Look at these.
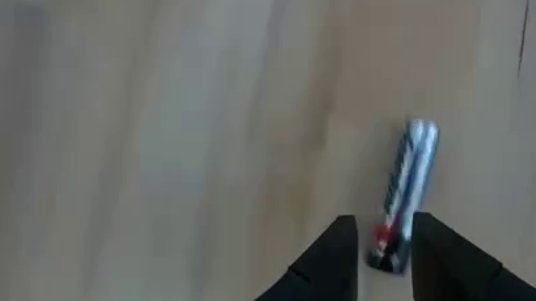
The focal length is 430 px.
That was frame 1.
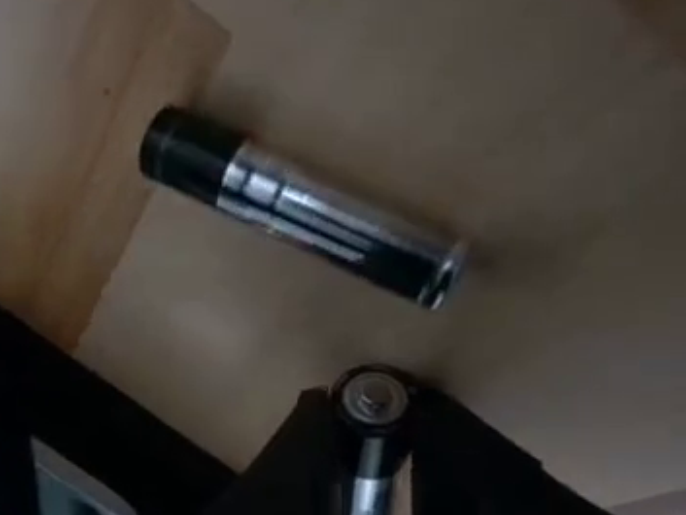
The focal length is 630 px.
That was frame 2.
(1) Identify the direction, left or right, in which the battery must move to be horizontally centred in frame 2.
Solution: Right
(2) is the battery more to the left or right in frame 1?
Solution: Right
